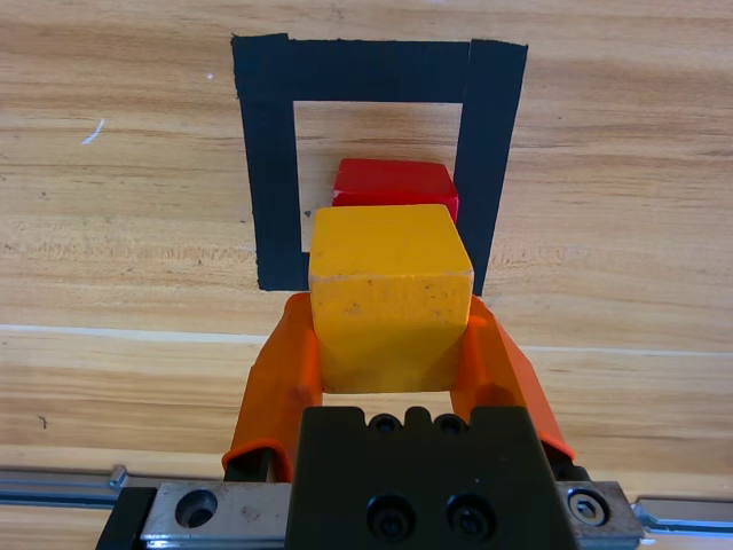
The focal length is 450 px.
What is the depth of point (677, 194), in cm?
17.8
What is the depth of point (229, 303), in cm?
21.2
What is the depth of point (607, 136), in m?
0.167
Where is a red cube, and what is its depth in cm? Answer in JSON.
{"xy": [368, 182], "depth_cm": 15.0}
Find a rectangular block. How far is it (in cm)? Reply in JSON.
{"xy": [391, 266], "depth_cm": 11.0}
